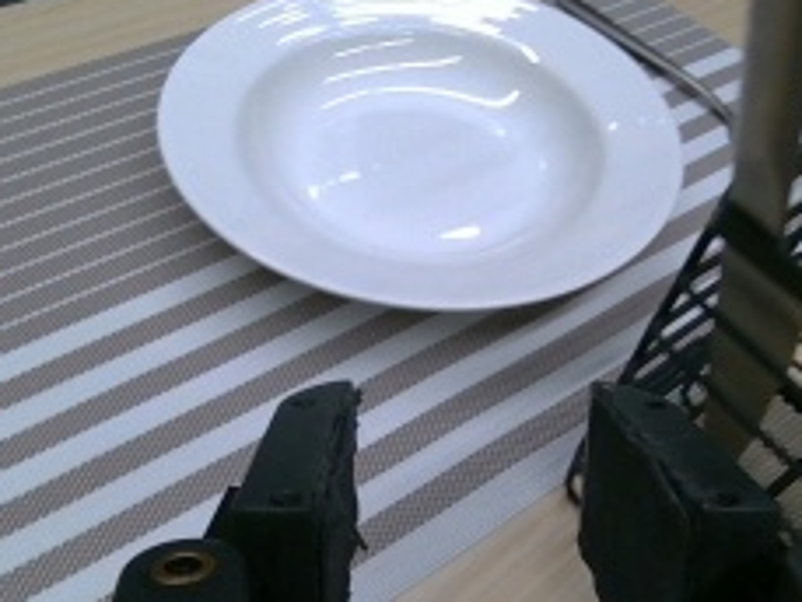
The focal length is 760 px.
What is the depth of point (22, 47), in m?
0.370
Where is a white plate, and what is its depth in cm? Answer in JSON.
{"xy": [422, 148], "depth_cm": 33.8}
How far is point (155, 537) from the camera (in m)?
0.236
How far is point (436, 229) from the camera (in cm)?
31.0
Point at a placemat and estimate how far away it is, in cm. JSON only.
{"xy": [71, 348], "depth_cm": 27.3}
